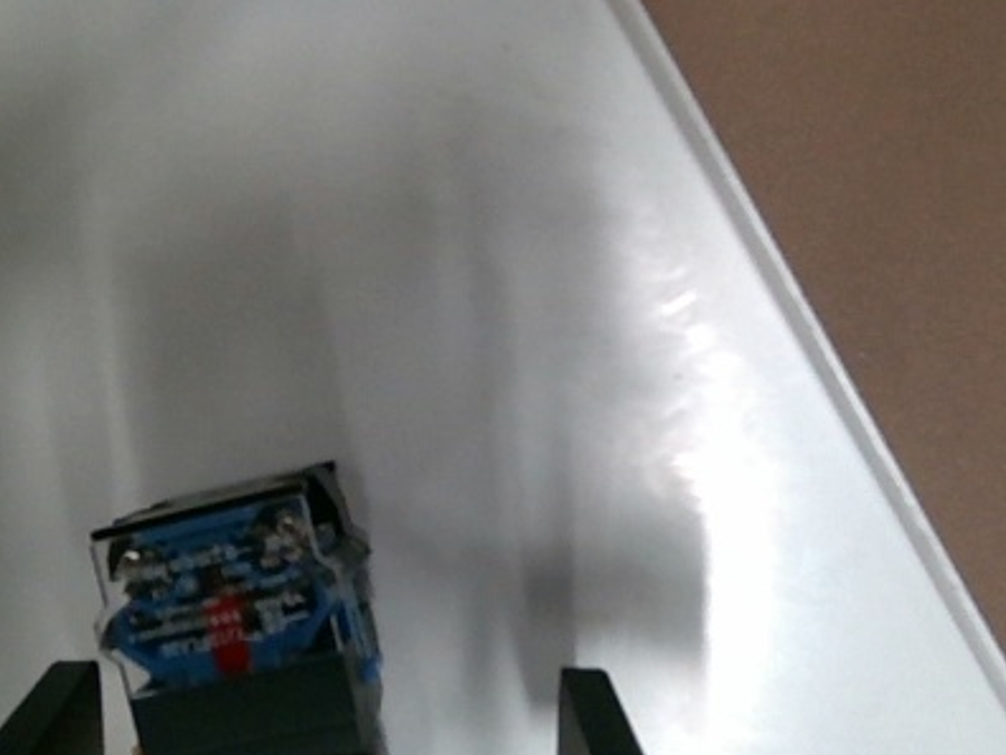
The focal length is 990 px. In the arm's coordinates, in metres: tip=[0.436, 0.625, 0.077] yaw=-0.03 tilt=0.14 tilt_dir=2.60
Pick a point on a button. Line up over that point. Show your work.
Button: pixel (237, 613)
Going straight down, the gripper lands at: (337, 707)
Error right in the picture ≈ -0.010 m
Error up in the picture ≈ 0.023 m
Picture right, in the arm's axes = (cos(yaw), sin(yaw)) = (cos(-0.03), sin(-0.03)) = (1.000, -0.030)
Picture up, in the arm's axes = (-sin(yaw), cos(yaw)) = (0.030, 1.000)
Move = error right * picture right + error up * picture up = -0.010 * (1.000, -0.030) + 0.023 * (0.030, 1.000) = (-0.009, 0.023) m
Goal = tip + move = (0.436, 0.625) + (-0.009, 0.023) = (0.427, 0.648) m
Distance to move = sqrt((-0.009)^2 + 0.023^2) = 0.025 m
Lined up to begin with (within 0.02 m)? 0.025 >= 0.02, so no
